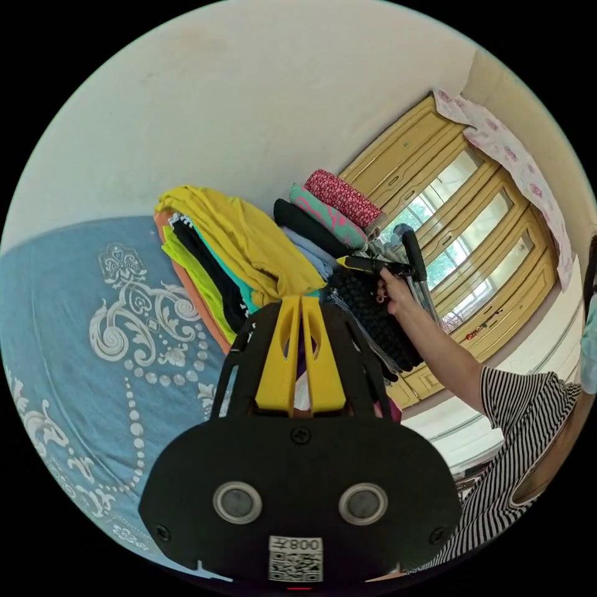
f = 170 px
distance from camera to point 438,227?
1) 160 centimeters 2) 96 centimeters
2
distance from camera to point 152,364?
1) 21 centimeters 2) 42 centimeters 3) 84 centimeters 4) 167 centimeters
1
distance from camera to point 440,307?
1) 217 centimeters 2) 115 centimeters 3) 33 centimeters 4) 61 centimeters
2
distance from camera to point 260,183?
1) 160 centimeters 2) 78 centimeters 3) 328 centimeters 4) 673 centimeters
2
